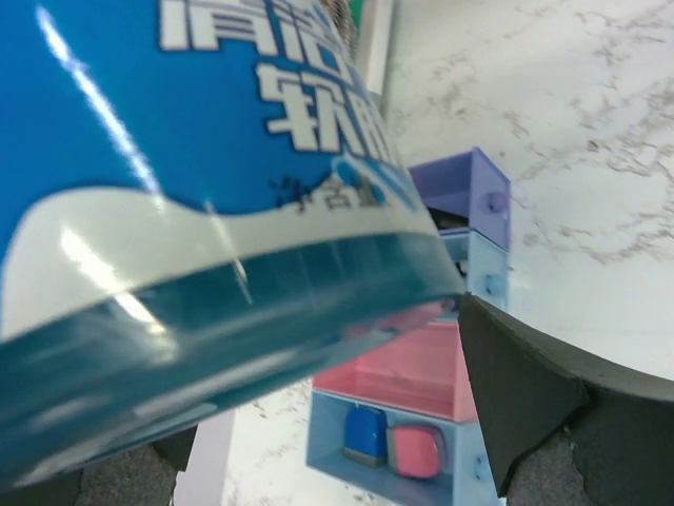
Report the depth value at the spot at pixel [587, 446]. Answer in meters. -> Around 0.071 m
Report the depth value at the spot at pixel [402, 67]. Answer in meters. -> Around 0.545 m
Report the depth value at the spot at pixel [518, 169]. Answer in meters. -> Around 0.402 m
